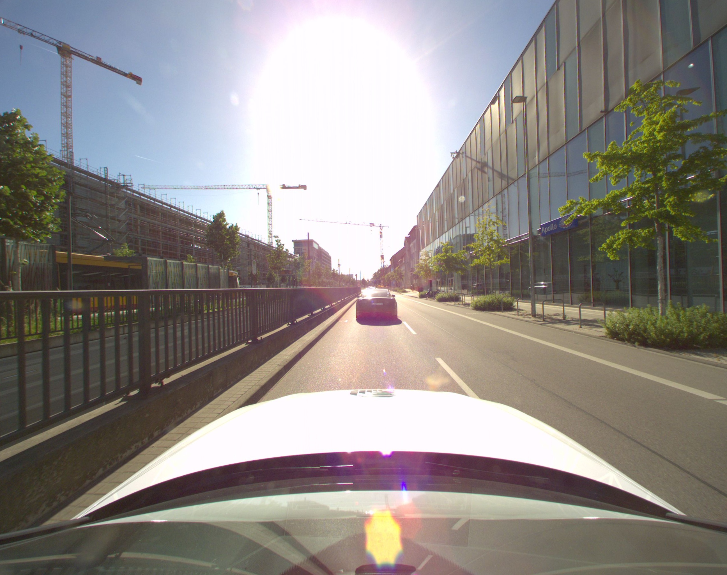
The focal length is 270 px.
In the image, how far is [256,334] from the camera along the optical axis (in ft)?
16.8

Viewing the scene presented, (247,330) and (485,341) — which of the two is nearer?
(247,330)

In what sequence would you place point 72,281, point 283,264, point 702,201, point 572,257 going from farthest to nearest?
point 283,264, point 572,257, point 72,281, point 702,201

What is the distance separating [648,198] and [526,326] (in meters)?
4.98

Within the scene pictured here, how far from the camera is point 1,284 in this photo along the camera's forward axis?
7.72 meters

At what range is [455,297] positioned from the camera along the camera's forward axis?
26303 millimetres

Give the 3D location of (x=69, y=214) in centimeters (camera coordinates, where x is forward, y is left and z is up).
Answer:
(963, 1058, 248)

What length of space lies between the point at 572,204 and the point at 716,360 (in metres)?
5.10

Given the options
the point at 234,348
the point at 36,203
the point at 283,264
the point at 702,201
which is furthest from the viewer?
the point at 283,264

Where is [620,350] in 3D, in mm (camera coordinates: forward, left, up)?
(6392, -5917, -1490)

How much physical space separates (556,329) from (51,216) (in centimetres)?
1611

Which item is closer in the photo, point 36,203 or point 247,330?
point 247,330

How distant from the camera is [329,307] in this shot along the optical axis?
45.4ft

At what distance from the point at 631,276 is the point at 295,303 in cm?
1396

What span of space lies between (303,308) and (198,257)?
7297 cm

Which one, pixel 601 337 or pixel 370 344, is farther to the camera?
pixel 601 337

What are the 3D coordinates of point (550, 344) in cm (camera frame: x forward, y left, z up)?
(693, -465, -148)

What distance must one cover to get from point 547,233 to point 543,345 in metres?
12.6

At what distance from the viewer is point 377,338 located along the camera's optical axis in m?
8.08

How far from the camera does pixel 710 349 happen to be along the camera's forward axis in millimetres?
6000

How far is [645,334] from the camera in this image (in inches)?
266

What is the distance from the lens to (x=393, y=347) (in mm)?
6919

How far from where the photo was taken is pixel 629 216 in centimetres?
752
